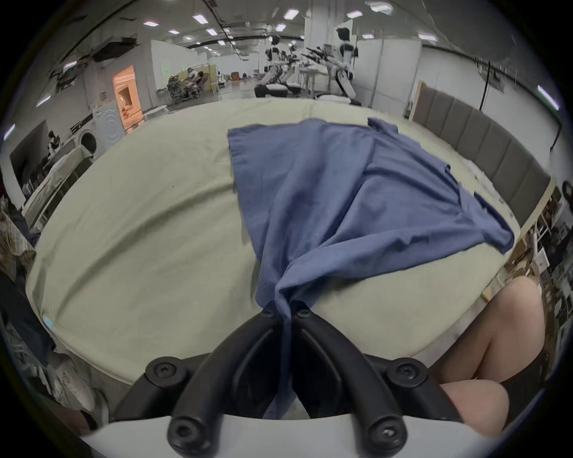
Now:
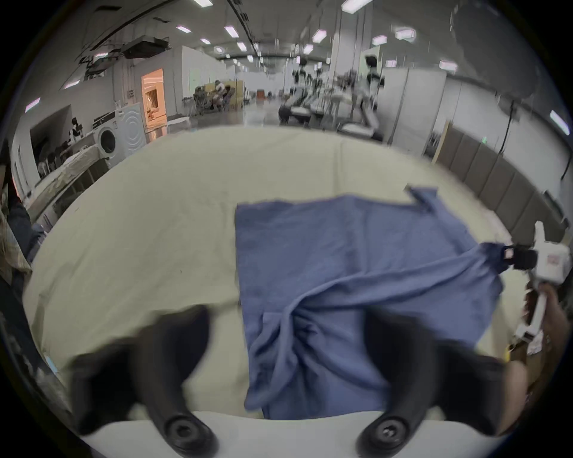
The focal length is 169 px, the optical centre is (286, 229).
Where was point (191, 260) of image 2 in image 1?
[181, 178]
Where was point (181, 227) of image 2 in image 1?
[173, 164]
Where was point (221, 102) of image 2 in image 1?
[196, 89]
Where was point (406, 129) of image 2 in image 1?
[384, 96]
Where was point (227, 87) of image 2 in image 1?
[200, 73]
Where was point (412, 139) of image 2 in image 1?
[390, 104]
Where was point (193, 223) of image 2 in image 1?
[182, 160]
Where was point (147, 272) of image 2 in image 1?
[144, 195]
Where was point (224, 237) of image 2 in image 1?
[209, 161]
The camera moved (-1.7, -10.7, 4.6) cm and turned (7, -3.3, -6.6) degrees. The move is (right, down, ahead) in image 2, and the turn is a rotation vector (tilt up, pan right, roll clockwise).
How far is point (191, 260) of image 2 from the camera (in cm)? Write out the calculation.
Same point in image 1: (181, 178)
Lens distortion: too large to triangulate
Depth by eye ~ 19.2 cm
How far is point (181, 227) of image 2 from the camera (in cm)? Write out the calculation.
Same point in image 1: (173, 164)
Lens distortion: too large to triangulate
Depth by eye ~ 23.0 cm
